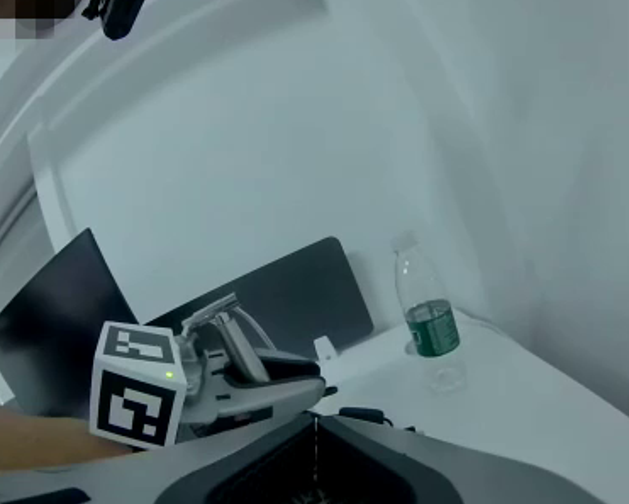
(1) I'm trying to figure out if the spot at (387, 414) or the spot at (367, 158) is closer to the camera. Which?
Solution: spot at (387, 414)
(2) Give the depth of the spot at (339, 275) relative to the camera. (in centimetres) Number only.
Solution: 52.6
(3) Depth reading at the spot at (148, 116)? (in centimetres) Number only.
Solution: 55.8
